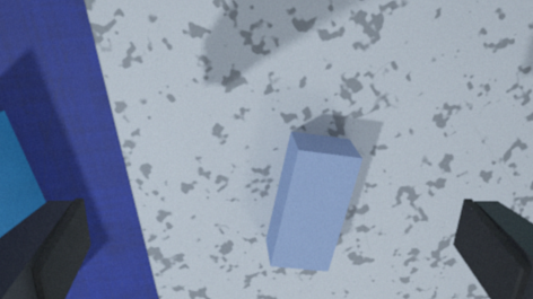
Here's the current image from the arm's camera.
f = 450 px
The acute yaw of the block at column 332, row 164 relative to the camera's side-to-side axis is 79°.
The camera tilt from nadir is 27°.
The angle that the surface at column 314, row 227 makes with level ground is 0°.
